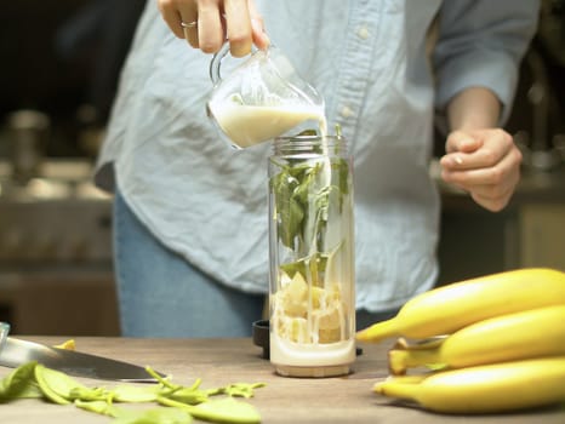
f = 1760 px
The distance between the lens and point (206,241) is 190 cm.
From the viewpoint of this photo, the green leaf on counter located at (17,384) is 147 cm away.
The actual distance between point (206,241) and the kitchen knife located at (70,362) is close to 36 cm.
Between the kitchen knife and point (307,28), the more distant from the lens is point (307,28).
